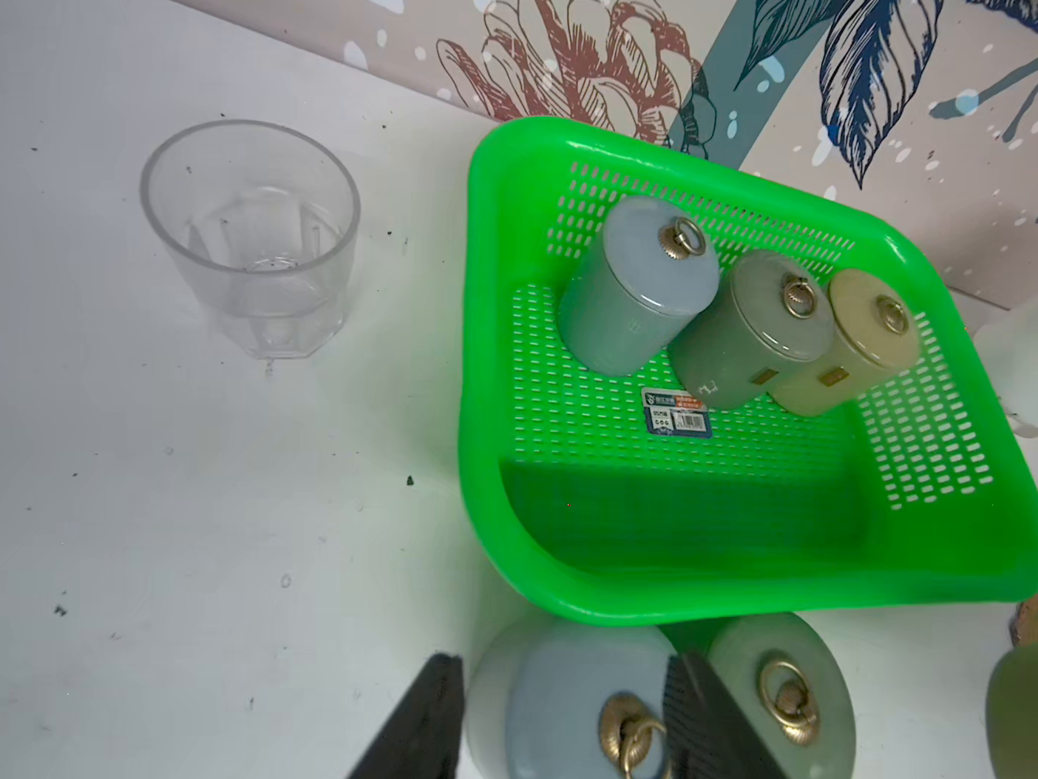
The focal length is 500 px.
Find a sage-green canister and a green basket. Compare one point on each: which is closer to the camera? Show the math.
Sage-green canister: pixel (761, 331), depth ≈ 29.0 cm
Green basket: pixel (869, 504), depth ≈ 38.5 cm
Depths: 29.0 < 38.5
Closer: sage-green canister
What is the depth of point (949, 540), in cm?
34.2
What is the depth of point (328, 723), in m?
0.222
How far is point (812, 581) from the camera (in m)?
0.232
